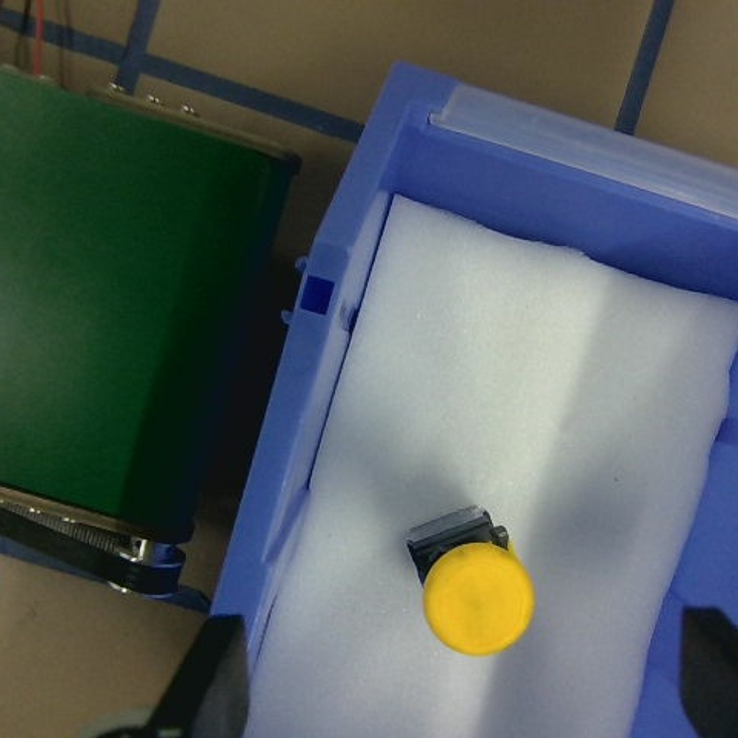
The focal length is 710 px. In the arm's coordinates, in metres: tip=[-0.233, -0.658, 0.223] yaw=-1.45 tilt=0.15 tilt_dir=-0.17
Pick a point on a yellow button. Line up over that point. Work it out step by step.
Yellow button: pixel (480, 600)
Spot straight below the gripper: (421, 522)
Error right in the picture ≈ 0.019 m
Error up in the picture ≈ -0.020 m
Picture right, in the arm's axes = (cos(yaw), sin(yaw)) = (cos(-1.45), sin(-1.45)) = (0.121, -0.993)
Picture up, in the arm's axes = (-sin(yaw), cos(yaw)) = (0.993, 0.121)
Move = error right × picture right + error up × picture up = 0.019 × (0.121, -0.993) + (-0.020) × (0.993, 0.121) = (-0.018, -0.021) m
Goal = tip + move = (-0.233, -0.658) + (-0.018, -0.021) = (-0.251, -0.679) m
Length of the move = √((-0.018)² + (-0.021)²) = 0.028 m
Lined up before the move (within 0.02 m)? 0.028 ≥ 0.02, so no
